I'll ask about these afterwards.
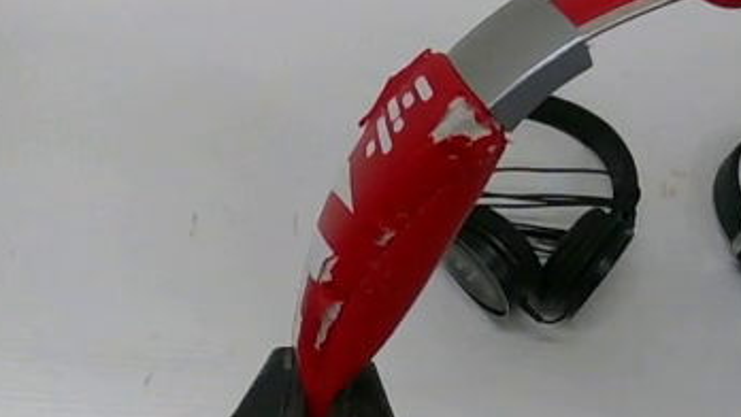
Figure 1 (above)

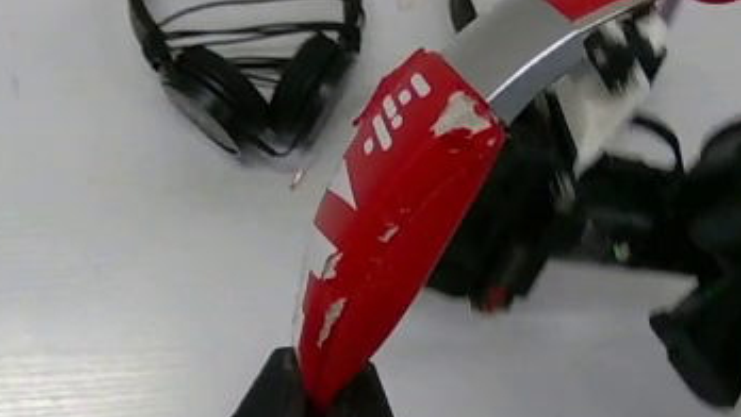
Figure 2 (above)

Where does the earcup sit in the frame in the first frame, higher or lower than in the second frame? lower
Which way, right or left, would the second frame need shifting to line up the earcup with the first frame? right
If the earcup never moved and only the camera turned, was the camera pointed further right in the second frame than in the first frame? yes
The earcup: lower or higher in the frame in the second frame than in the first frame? higher
